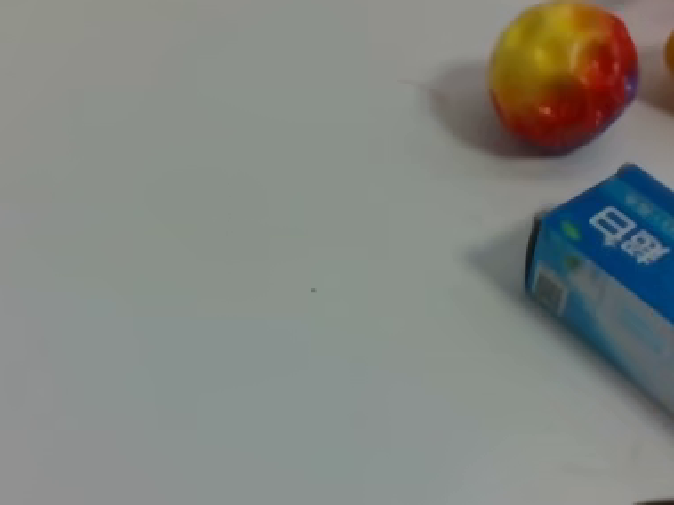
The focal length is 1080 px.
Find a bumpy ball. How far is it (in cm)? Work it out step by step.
Pixel: (566, 61)
Edges: (507, 127), (615, 19)
Size in the image = sqrt((615 - 507)**2 + (127 - 19)**2) = 153 px
Actual size ~ 5.9 cm
Distance = focal length * actual size / size in the image = 1080 * 5.9 / 153 = 41.6 cm
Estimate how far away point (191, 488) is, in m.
0.36
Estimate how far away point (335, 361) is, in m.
0.40
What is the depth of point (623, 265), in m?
0.37
